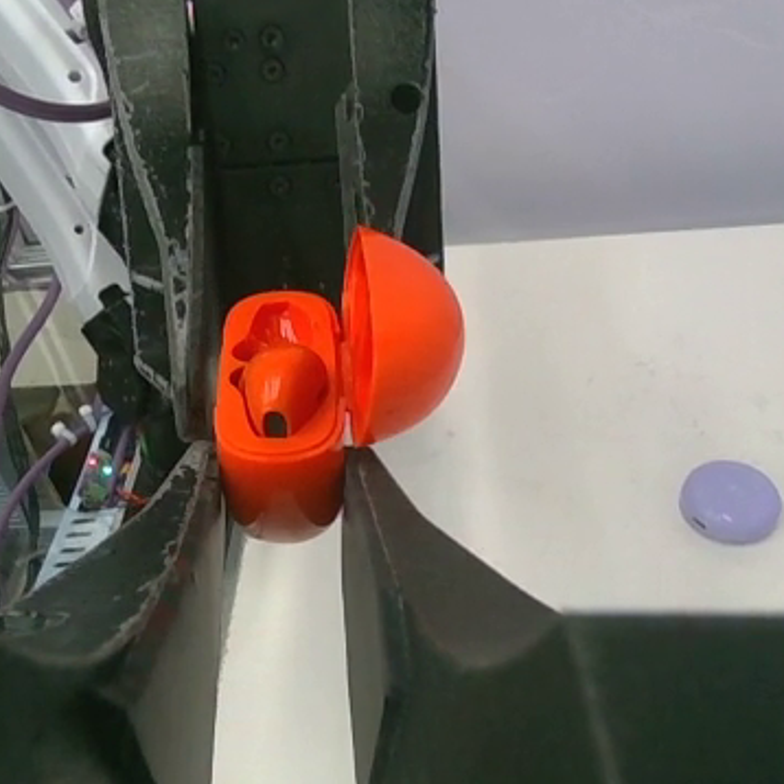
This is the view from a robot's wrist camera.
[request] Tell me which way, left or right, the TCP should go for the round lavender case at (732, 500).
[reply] My answer: right.
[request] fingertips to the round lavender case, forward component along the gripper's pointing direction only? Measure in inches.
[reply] 5.9 inches.
